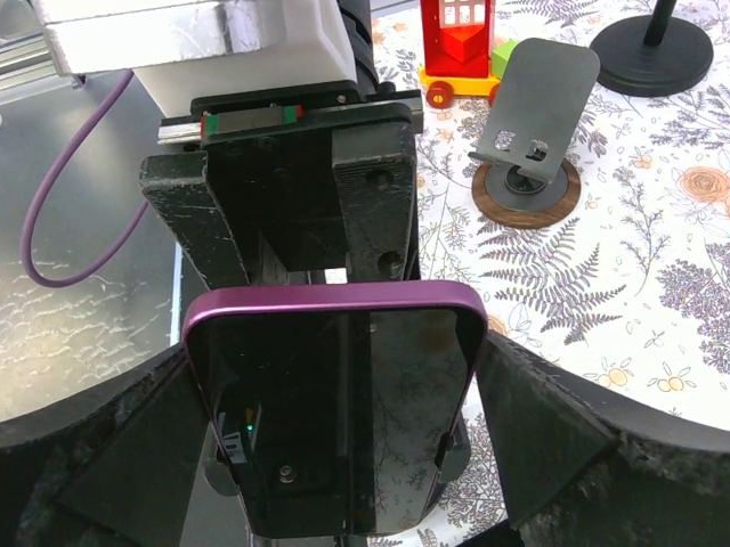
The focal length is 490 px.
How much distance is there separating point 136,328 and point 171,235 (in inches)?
4.15

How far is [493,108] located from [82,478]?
0.395 metres

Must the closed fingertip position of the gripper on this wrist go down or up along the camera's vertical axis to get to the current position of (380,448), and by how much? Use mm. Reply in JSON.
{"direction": "down", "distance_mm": 32}

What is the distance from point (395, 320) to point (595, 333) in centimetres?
31.3

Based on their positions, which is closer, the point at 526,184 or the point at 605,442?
the point at 605,442

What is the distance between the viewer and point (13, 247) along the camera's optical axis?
53.5 centimetres

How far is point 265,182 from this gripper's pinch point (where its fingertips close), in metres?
0.054

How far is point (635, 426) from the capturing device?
0.248ft

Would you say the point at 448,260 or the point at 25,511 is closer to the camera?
the point at 25,511

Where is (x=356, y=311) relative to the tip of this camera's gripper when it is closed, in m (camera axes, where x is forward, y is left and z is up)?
(-0.042, -0.004, 0.012)

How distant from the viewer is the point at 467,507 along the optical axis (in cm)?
32.6

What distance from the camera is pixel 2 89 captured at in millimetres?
730

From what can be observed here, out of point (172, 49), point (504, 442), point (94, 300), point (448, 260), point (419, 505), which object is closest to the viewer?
point (172, 49)

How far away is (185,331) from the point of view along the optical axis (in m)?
0.110

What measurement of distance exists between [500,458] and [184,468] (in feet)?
0.249

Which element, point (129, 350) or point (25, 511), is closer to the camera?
point (25, 511)

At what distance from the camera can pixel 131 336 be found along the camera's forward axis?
1.453 ft

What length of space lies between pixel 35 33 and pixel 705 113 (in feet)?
3.180

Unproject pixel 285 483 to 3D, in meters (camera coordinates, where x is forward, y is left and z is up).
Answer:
(0.154, 0.025, -0.066)

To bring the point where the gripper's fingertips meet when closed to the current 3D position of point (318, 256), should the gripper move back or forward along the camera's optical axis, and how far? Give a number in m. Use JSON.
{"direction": "forward", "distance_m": 0.038}

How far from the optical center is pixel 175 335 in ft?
1.425

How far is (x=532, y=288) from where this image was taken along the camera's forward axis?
40.1 centimetres

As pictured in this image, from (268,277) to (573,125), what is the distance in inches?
11.60

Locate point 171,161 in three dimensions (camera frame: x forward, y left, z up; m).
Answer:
(0.136, 0.054, 0.031)

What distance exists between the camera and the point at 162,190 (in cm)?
13.5

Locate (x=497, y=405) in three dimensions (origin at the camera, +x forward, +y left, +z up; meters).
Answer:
(0.124, -0.033, -0.033)

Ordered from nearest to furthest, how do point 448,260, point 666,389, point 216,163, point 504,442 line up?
point 504,442, point 216,163, point 666,389, point 448,260
